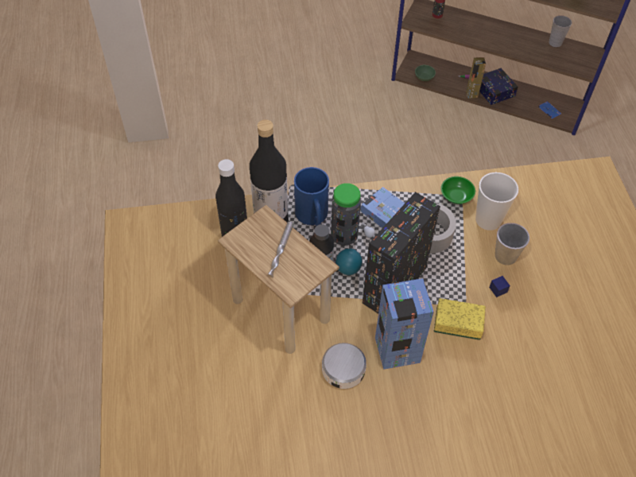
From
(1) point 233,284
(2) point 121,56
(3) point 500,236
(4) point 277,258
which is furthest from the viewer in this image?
(2) point 121,56

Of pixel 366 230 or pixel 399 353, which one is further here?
pixel 366 230

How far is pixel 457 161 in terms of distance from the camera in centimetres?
306.1

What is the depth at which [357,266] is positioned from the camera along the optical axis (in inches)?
62.70

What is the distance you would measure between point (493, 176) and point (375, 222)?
27.2cm

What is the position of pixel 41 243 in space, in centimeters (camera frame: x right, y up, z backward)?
(-101.1, -1.9, -281.1)

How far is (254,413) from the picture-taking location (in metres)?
1.447

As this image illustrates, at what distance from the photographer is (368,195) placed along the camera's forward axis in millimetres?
1754

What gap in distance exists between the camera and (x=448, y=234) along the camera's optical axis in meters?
1.632

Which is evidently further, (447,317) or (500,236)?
(500,236)

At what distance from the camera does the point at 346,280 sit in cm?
162.0

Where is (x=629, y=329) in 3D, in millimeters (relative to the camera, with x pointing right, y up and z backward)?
(632, -185, -1559)

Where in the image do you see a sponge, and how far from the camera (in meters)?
(459, 319), 1.528 meters

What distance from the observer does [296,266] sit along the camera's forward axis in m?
1.394

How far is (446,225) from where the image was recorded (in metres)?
1.685

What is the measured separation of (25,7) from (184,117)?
1074 millimetres

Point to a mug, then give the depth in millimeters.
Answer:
(311, 203), 1641 millimeters

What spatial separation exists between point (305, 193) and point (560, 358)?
61.2cm

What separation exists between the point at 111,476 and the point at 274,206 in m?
0.614
